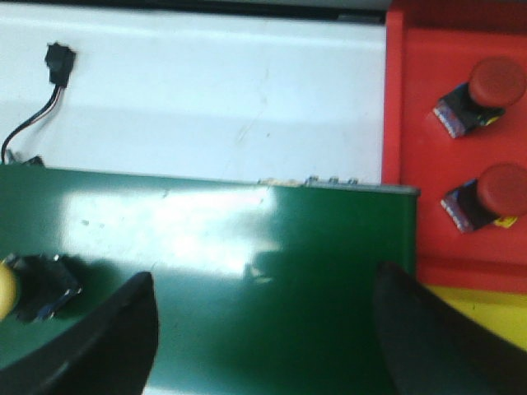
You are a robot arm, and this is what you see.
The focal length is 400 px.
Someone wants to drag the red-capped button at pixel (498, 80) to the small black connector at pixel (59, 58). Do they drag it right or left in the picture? left
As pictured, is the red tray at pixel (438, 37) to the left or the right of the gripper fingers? right
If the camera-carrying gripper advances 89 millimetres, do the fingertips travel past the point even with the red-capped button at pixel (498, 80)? no
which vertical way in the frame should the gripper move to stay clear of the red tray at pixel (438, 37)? down
